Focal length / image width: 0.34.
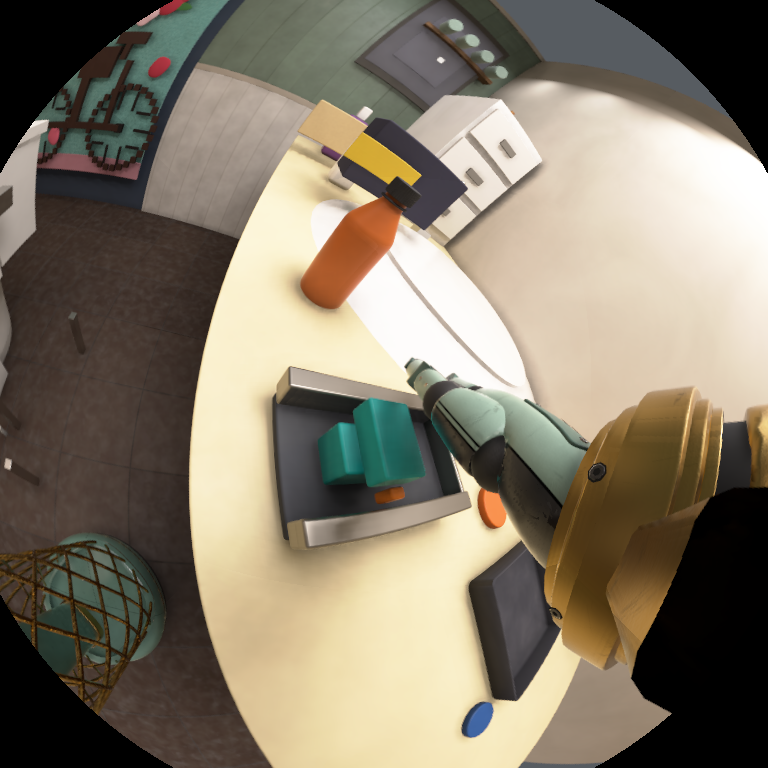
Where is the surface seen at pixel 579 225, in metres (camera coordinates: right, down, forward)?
(0.622, -0.504, 0.568)

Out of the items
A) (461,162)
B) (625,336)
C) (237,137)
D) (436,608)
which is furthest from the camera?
(237,137)

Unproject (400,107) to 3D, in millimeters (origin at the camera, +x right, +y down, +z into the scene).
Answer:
(100, -1675, 963)

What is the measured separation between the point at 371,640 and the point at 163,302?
4.872 feet

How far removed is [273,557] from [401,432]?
10.1cm

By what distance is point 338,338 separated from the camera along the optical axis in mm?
243

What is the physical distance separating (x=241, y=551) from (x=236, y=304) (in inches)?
6.89

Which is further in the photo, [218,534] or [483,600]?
[483,600]

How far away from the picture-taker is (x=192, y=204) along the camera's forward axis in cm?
115.5

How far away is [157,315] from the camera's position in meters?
0.899

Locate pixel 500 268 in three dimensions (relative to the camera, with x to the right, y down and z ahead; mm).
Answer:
(405, -401, 795)

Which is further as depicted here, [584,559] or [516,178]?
[516,178]

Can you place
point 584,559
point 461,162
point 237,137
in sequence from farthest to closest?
point 237,137
point 461,162
point 584,559

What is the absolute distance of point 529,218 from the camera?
28.06 inches

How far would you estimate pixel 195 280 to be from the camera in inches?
44.66

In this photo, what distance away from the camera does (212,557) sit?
9.1 cm

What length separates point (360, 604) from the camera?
0.403ft

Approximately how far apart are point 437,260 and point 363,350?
0.438 metres

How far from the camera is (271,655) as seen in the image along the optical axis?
0.245 ft

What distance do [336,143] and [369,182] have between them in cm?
43.2

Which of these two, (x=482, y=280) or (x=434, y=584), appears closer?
(x=434, y=584)

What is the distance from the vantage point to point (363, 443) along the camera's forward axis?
0.138m

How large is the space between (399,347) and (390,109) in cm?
174.9
